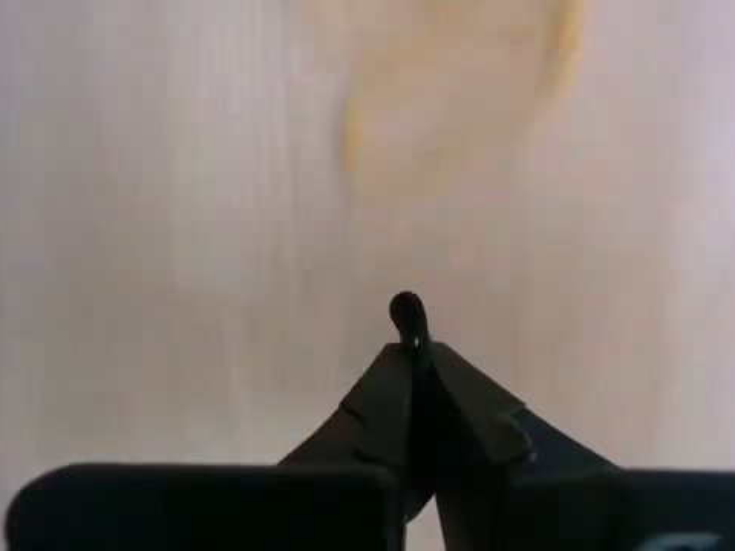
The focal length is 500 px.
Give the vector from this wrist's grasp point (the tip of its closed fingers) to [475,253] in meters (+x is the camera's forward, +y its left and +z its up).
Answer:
(0.027, -0.020, 0.026)

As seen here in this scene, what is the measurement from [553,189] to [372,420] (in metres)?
0.10

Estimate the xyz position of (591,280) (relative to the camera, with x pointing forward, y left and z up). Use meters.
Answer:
(0.140, -0.064, -0.002)

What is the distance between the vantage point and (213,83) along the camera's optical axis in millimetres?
126

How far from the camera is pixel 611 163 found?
138 mm

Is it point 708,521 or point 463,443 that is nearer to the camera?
point 708,521

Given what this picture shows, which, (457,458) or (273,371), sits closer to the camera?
(457,458)

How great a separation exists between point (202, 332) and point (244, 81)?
0.217 feet

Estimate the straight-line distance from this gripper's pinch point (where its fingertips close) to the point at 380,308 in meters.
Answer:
0.03

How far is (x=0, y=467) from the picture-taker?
0.13 metres

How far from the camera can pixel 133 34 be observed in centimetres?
12.4

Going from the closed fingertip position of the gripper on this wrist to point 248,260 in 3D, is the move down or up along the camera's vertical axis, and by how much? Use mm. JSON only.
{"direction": "up", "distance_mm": 24}

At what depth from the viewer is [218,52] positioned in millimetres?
126

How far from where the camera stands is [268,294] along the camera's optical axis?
132 millimetres

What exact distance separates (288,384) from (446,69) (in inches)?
3.72

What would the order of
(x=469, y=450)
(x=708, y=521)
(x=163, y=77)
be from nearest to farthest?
(x=708, y=521) < (x=469, y=450) < (x=163, y=77)

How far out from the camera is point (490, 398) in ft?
0.26

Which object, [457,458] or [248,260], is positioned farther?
[248,260]

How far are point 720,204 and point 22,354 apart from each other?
19.7cm

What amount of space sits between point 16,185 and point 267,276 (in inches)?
2.62

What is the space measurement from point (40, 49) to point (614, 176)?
0.15m

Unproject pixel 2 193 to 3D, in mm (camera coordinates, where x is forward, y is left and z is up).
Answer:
(124, 92, 21)

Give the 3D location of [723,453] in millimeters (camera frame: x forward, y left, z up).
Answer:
(149, -109, -55)

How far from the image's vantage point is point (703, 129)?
0.459ft

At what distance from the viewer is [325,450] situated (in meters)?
0.06

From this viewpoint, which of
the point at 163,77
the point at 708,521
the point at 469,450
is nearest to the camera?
the point at 708,521

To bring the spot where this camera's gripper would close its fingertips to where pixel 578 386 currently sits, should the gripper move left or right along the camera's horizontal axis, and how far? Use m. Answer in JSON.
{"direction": "right", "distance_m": 0.051}
